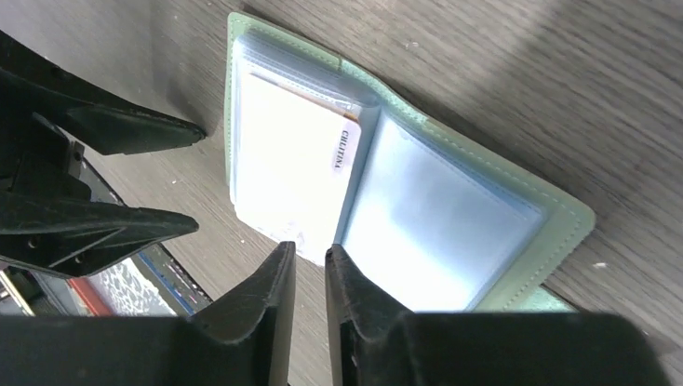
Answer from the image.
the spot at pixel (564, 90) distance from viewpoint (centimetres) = 11.5
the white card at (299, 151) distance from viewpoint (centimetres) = 16.4
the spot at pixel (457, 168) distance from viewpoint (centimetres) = 13.1
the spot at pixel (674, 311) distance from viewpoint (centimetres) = 12.5
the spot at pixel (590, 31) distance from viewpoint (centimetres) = 10.6
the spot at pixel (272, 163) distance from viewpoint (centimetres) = 17.7
